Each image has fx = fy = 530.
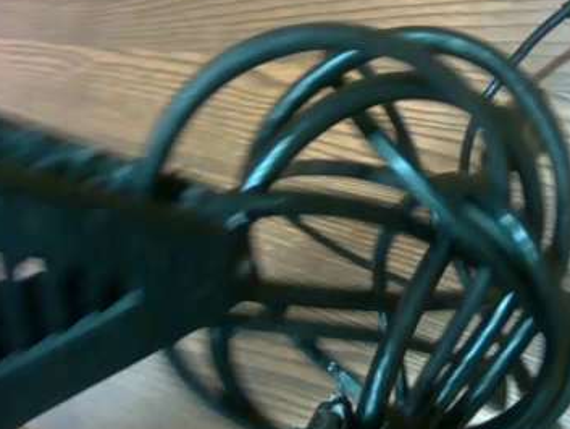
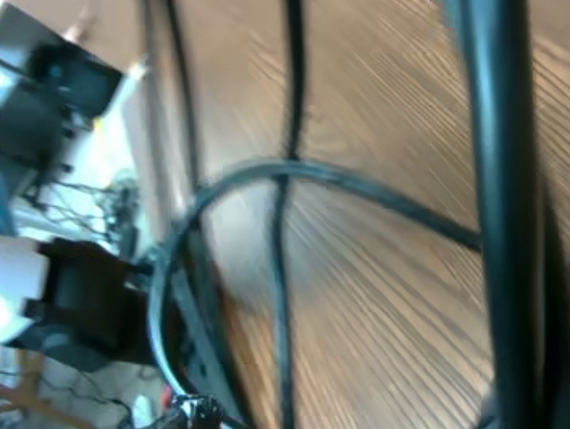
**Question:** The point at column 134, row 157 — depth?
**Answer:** 82.1 centimeters.

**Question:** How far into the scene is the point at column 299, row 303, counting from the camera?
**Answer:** 44.8 centimeters.

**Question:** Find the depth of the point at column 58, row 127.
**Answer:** 382.4 centimeters.

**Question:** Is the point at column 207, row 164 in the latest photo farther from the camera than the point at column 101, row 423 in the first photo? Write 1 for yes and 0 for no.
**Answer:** 1

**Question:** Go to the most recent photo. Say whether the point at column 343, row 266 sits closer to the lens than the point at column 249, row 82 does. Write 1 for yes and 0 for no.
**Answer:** 1

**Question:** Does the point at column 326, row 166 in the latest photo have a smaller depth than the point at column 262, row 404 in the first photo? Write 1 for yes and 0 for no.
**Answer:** 0

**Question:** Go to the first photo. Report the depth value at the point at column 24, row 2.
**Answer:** 56.4 centimeters.

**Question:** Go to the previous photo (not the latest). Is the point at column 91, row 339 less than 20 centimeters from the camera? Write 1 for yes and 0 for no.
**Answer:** 1

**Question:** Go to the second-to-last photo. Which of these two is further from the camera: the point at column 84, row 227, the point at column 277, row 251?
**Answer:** The point at column 277, row 251.

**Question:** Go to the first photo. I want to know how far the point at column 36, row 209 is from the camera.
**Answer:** 6.7 centimeters.

